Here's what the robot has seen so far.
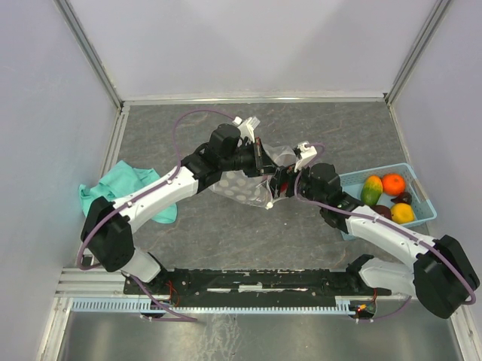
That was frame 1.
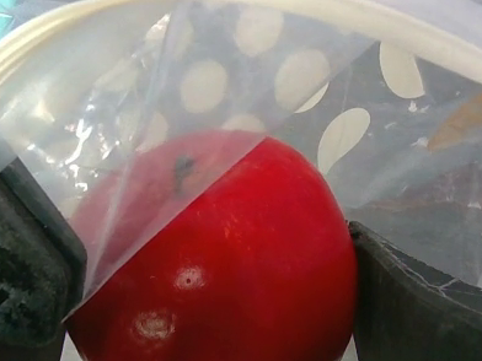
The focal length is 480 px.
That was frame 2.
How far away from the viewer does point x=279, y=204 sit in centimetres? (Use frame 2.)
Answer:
10.5cm or so.
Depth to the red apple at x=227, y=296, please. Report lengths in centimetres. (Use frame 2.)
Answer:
That's 9.6cm.
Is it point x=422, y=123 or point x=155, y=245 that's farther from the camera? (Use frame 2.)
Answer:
Point x=422, y=123, I'd say.
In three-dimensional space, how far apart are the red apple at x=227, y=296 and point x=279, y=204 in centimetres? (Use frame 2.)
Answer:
It's about 2.3cm.
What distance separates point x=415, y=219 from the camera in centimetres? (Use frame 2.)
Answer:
Maybe 28.0cm.
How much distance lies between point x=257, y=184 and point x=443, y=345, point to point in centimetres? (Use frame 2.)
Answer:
The distance is about 4.6cm.
